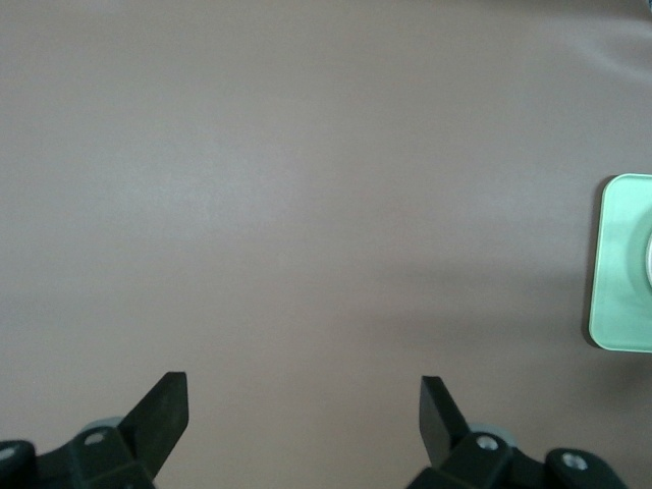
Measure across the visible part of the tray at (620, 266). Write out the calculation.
Actual size ≈ 26.6 cm
Edge pixels: (618, 175), (618, 350)
Size in pixels = 350 − 175 = 175 px
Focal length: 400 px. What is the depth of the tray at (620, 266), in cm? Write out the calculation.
Depth = focal length × actual size ÷ size in pixels = 400 × 26.6 ÷ 175 = 60.8 cm
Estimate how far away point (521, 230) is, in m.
0.59
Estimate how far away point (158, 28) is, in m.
0.58
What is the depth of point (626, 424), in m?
0.61
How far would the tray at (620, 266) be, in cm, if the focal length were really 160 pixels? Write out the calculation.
Depth = focal length × actual size ÷ size in pixels = 160 × 26.6 ÷ 175 = 24.3 cm
